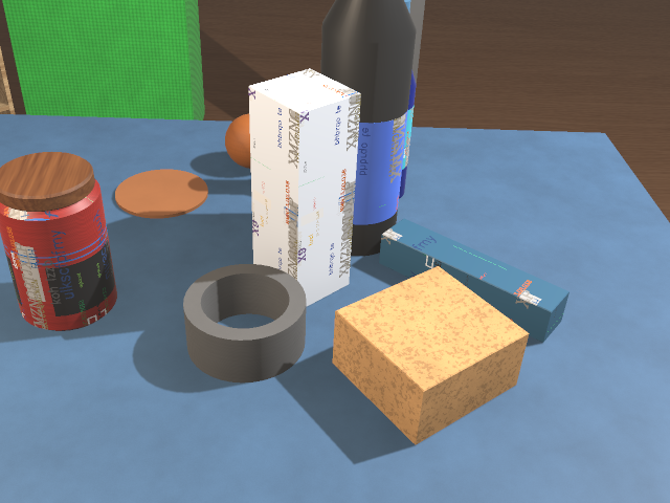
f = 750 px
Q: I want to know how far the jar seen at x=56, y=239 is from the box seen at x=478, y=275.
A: Roughly 14.9 in in a straight line.
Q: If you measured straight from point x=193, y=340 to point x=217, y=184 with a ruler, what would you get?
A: approx 12.2 in
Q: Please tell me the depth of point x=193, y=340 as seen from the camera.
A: About 25.2 in.
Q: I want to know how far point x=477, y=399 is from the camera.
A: Estimated at 24.3 in.
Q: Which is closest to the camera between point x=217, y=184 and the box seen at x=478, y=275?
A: Looks like the box seen at x=478, y=275.
